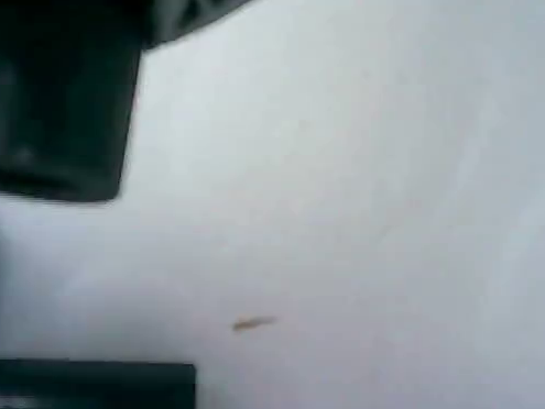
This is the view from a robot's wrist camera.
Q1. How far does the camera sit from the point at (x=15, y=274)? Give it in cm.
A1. Its depth is about 21.8 centimetres.

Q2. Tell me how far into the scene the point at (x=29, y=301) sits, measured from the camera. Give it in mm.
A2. Around 219 millimetres.

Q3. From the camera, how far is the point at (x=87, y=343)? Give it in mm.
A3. I'd say 220 millimetres.

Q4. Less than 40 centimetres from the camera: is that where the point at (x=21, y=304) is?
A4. Yes

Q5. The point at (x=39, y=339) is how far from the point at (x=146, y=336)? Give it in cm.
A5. They're about 4.5 centimetres apart.

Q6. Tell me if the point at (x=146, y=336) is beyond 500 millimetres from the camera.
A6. No

